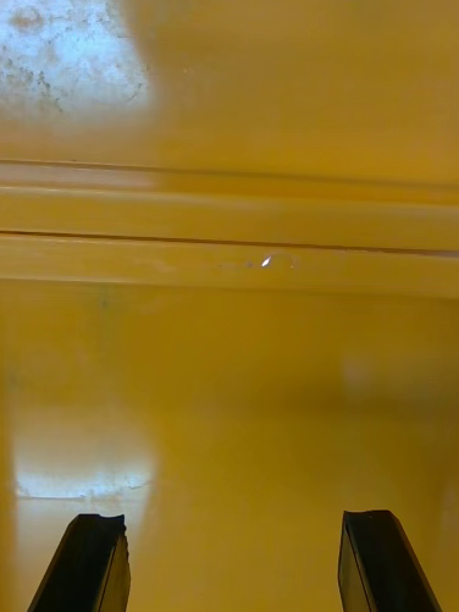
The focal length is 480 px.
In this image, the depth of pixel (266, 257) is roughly 158mm.
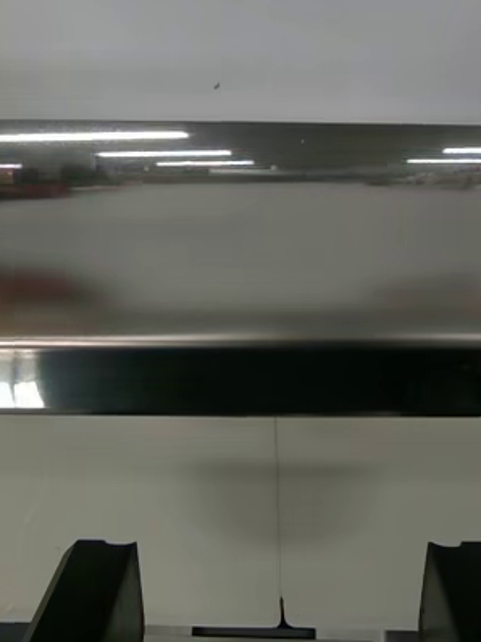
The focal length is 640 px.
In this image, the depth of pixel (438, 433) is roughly 116mm.
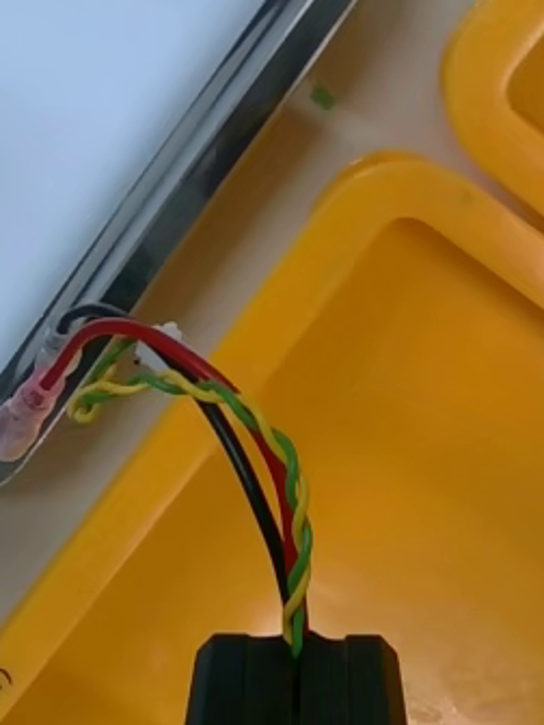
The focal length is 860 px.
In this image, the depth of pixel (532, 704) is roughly 344mm.
